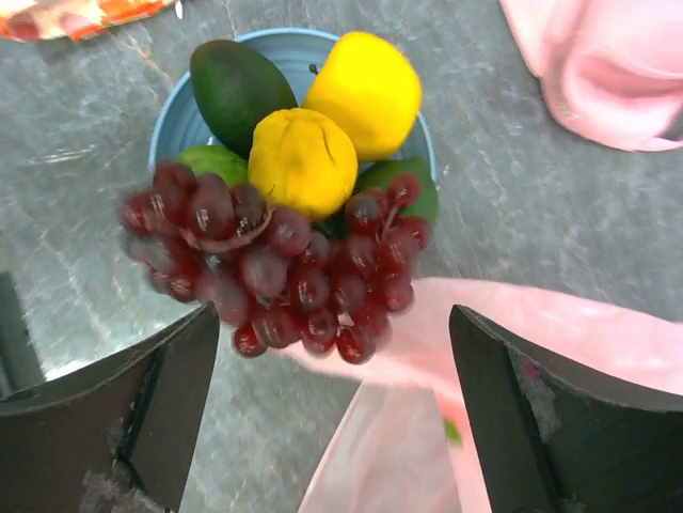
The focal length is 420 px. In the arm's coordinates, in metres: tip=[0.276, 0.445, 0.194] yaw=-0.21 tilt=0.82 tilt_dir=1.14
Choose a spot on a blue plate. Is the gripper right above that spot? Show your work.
Blue plate: at (292, 48)
Going straight down, the gripper lands at: (312, 296)
Gap right in the image ~ 0.006 m, ignoring height (the point only appears left of the landing spot because of the viewpoint)
Gap up in the image ~ 0.157 m
Image right, in the arm's axes = (cos(yaw), sin(yaw)) = (cos(-0.21), sin(-0.21)) = (0.978, -0.208)
Image up, in the arm's axes = (-sin(yaw), cos(yaw)) = (0.208, 0.978)
Move = gap right * image right + gap up * image up = 0.006 * (0.978, -0.208) + 0.157 * (0.208, 0.978) = (0.039, 0.152) m
Goal = tip + move = (0.276, 0.445) + (0.039, 0.152) = (0.315, 0.597) m
Length of the move = sqrt(0.039**2 + 0.152**2) = 0.157 m
Lined up (within 0.02 m)? 0.157 >= 0.02, so no
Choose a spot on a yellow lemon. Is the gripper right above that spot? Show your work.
Yellow lemon: at (366, 88)
Going straight down, the gripper lands at: (312, 296)
Gap right in the image ~ 0.042 m
Gap up in the image ~ 0.113 m
Image right, in the arm's axes = (cos(yaw), sin(yaw)) = (cos(-0.21), sin(-0.21)) = (0.978, -0.208)
Image up, in the arm's axes = (-sin(yaw), cos(yaw)) = (0.208, 0.978)
Move = gap right * image right + gap up * image up = 0.042 * (0.978, -0.208) + 0.113 * (0.208, 0.978) = (0.065, 0.102) m
Goal = tip + move = (0.276, 0.445) + (0.065, 0.102) = (0.341, 0.547) m
Length of the move = sqrt(0.065**2 + 0.102**2) = 0.121 m
Lined up (within 0.02 m)? 0.121 >= 0.02, so no
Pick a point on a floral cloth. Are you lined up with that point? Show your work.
Floral cloth: at (27, 20)
Going straight down, the gripper lands at: (312, 296)
Gap right in the image ~ -0.155 m
Gap up in the image ~ 0.159 m
Image right, in the arm's axes = (cos(yaw), sin(yaw)) = (cos(-0.21), sin(-0.21)) = (0.978, -0.208)
Image up, in the arm's axes = (-sin(yaw), cos(yaw)) = (0.208, 0.978)
Move = gap right * image right + gap up * image up = -0.155 * (0.978, -0.208) + 0.159 * (0.208, 0.978) = (-0.119, 0.188) m
Goal = tip + move = (0.276, 0.445) + (-0.119, 0.188) = (0.157, 0.633) m
Length of the move = sqrt((-0.119)**2 + 0.188**2) = 0.222 m
Lined up (within 0.02 m)? 0.222 >= 0.02, so no
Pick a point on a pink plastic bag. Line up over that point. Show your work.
Pink plastic bag: at (605, 58)
Going straight down, the gripper lands at: (312, 296)
Gap right in the image ~ 0.219 m
Gap up in the image ~ 0.149 m
Image right, in the arm's axes = (cos(yaw), sin(yaw)) = (cos(-0.21), sin(-0.21)) = (0.978, -0.208)
Image up, in the arm's axes = (-sin(yaw), cos(yaw)) = (0.208, 0.978)
Move = gap right * image right + gap up * image up = 0.219 * (0.978, -0.208) + 0.149 * (0.208, 0.978) = (0.245, 0.100) m
Goal = tip + move = (0.276, 0.445) + (0.245, 0.100) = (0.521, 0.545) m
Length of the move = sqrt(0.245**2 + 0.100**2) = 0.265 m
Lined up to begin with (within 0.02 m)? 0.265 >= 0.02, so no
